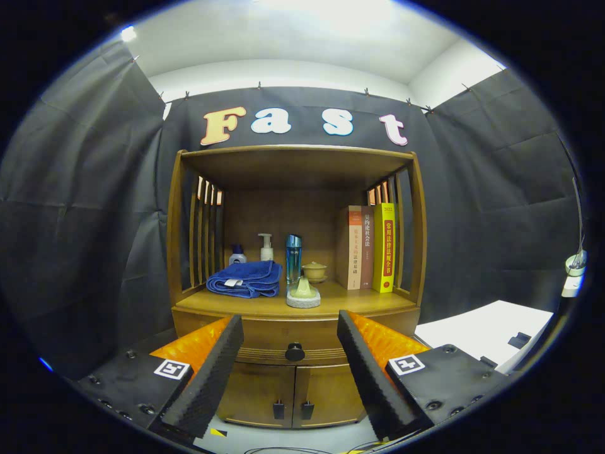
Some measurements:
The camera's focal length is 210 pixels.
Where along the depth axis is the tall blue bottle near (293,258), counting from the camera? Report lengths in centimeters. 69.9 cm.
What is the distance between the camera and point (293,93)? Report lengths in centimeters. 118.6 cm.
Guess how far the drawer near (292,349) is from the lens. Report lengths in centimeters. 32.6 cm.
